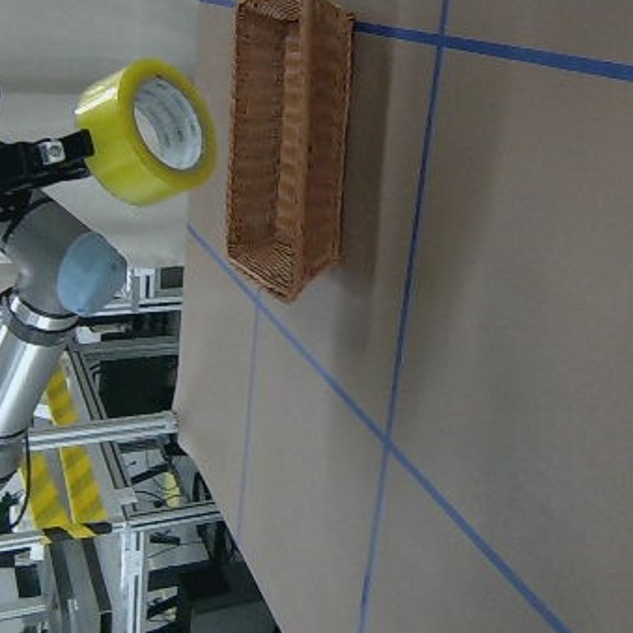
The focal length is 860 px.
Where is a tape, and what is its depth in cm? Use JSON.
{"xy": [148, 118], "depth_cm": 73.3}
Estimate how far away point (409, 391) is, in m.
0.822
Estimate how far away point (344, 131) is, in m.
0.923
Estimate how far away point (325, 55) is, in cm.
88.5
